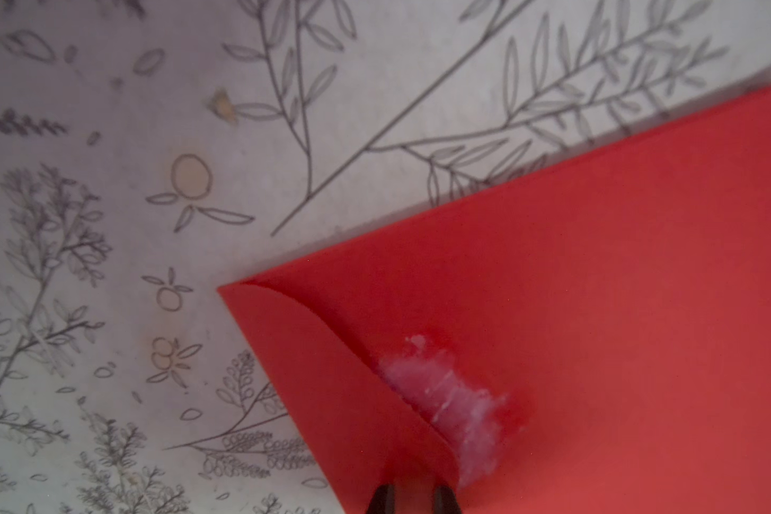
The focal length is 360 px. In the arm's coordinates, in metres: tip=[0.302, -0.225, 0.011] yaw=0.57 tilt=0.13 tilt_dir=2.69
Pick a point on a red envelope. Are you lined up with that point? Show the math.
Red envelope: pixel (600, 284)
Where the gripper would land: (423, 498)
Offset right in the image ~ 0.036 m
Offset up in the image ~ 0.058 m
Image right, in the arm's axes = (cos(yaw), sin(yaw)) = (cos(0.57), sin(0.57)) = (0.842, 0.540)
Image up, in the arm's axes = (-sin(yaw), cos(yaw)) = (-0.540, 0.842)
Move = offset right * image right + offset up * image up = 0.036 * (0.842, 0.540) + 0.058 * (-0.540, 0.842) = (-0.001, 0.068) m
Goal = tip + move = (0.302, -0.225) + (-0.001, 0.068) = (0.301, -0.157) m
Distance to move = sqrt((-0.001)**2 + 0.068**2) = 0.068 m
Lined up (within 0.02 m)? 0.068 >= 0.02, so no
